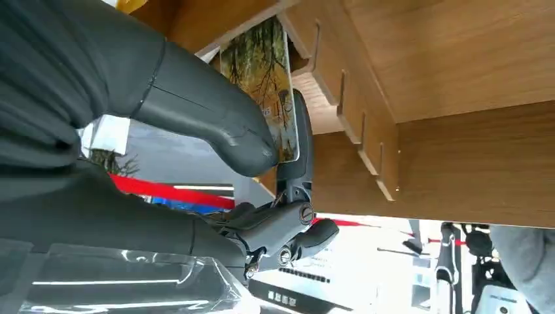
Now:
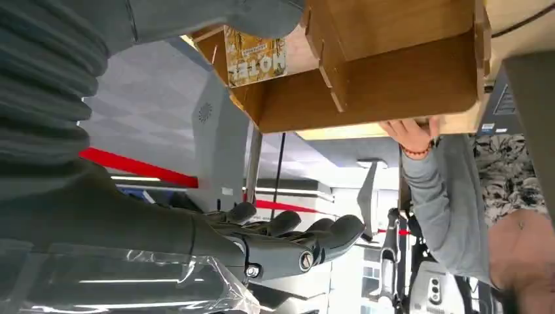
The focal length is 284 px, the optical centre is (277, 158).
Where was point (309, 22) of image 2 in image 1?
[343, 95]
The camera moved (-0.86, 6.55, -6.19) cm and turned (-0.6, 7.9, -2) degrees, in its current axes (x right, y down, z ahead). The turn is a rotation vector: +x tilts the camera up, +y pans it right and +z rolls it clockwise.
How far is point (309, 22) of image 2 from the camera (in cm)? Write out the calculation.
In image 1: (343, 95)
Lens distortion: small
With the camera's turn undone = (343, 95) rotated by (0.6, -7.9, 2) degrees = (305, 95)
Shift in y = 95 - 22 = 73 px
Pixels from centre = 95 - 158 = -63 px
Depth = (focal length * move down - pixels from centre * move ahead) / shift = (284 * 6.55 - (-63) * (-6.19)) / 73 = (1860.2 - 389.97) / 73 = 1470.23 / 73 = 20.1 cm
